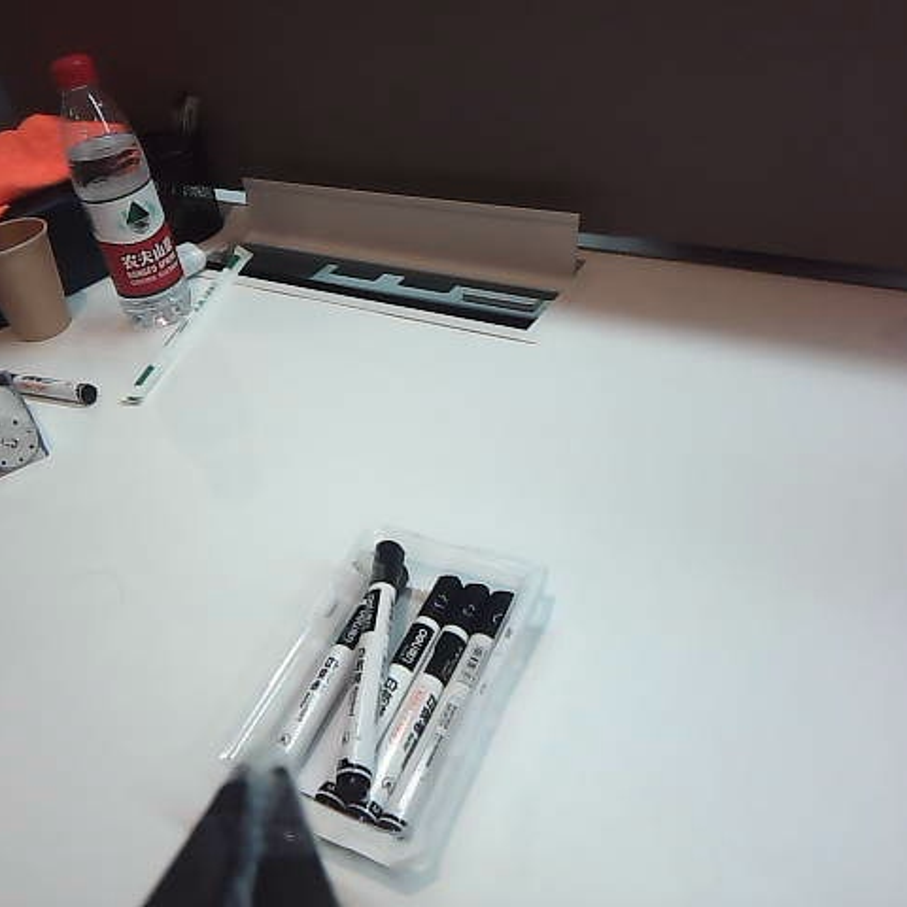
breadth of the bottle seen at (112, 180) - 5.9 cm
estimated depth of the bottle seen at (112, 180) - 70.3 cm
